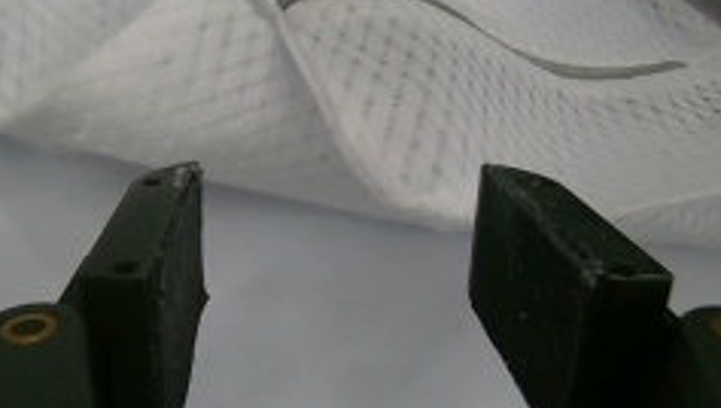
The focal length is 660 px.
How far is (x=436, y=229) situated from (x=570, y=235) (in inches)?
4.32

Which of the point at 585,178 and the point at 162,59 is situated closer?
the point at 162,59

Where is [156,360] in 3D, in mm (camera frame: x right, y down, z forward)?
(-24, 19, 76)

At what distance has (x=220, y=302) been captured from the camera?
0.530ft

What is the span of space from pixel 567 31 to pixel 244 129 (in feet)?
0.52

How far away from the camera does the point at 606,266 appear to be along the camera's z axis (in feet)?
0.26

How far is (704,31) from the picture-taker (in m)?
0.31

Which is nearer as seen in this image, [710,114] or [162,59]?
[162,59]

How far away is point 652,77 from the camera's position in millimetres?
281

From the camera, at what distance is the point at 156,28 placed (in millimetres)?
168

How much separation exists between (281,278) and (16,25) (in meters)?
0.10

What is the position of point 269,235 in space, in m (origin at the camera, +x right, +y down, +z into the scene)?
(-0.025, 0.009, 0.176)

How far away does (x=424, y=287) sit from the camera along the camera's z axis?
19.1cm

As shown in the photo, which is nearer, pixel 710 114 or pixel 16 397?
pixel 16 397

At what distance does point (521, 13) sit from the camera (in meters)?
0.26

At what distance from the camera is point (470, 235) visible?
206mm

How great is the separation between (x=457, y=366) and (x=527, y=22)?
0.14 meters
